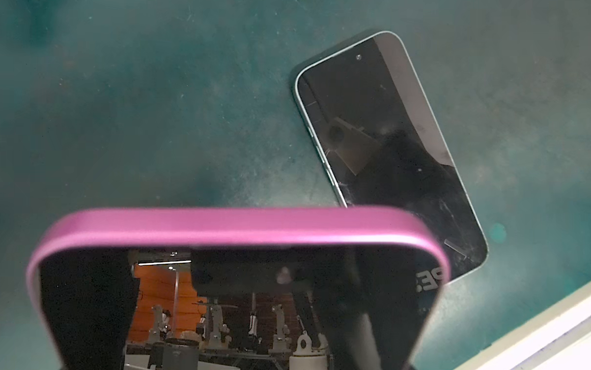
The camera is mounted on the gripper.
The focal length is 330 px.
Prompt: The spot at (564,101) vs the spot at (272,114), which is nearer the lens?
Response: spot at (272,114)

